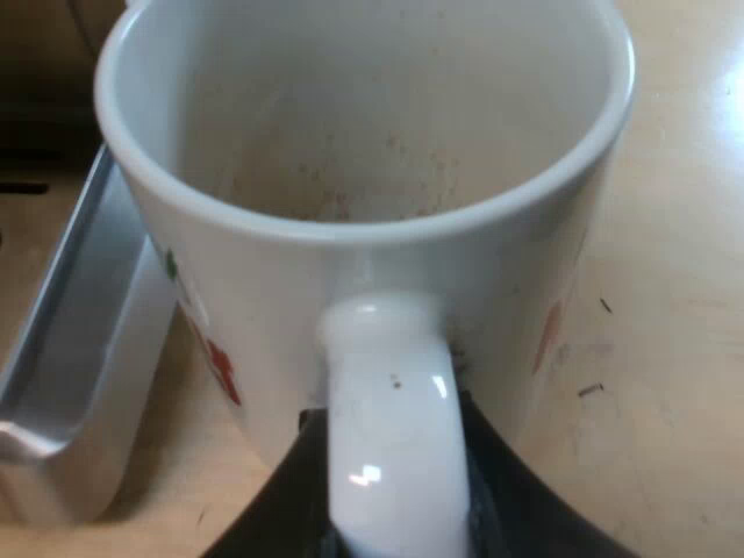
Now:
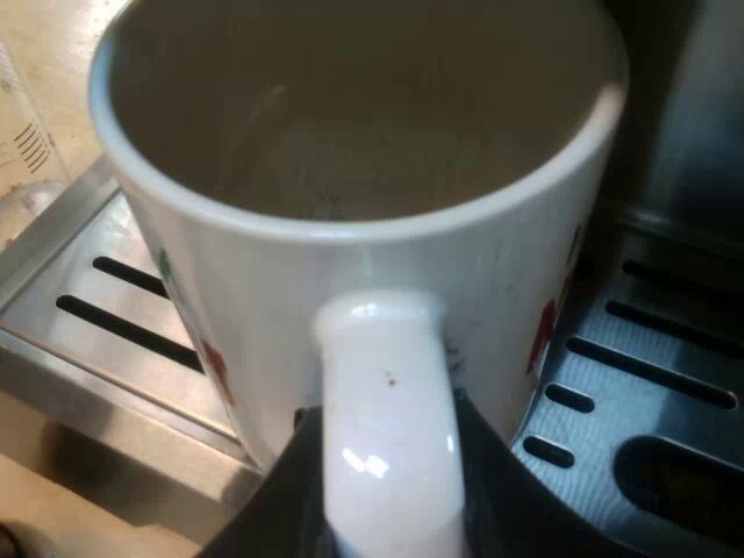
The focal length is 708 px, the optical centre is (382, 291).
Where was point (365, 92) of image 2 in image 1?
out of view
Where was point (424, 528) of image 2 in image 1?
moved
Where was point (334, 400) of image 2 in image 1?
moved
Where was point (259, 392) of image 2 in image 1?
moved
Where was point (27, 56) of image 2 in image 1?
out of view
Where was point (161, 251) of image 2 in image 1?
on the gripper
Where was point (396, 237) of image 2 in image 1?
moved
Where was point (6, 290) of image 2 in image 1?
out of view
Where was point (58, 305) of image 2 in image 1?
out of view
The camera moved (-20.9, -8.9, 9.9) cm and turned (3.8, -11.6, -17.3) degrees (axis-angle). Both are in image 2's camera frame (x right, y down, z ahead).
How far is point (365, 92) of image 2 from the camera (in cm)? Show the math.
Match in image 1: out of view, so can't triangulate
Estimated depth ≈ 16.0 cm
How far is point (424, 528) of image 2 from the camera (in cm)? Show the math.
Match in image 1: it moved, so can't triangulate
Estimated depth ≈ 7.9 cm
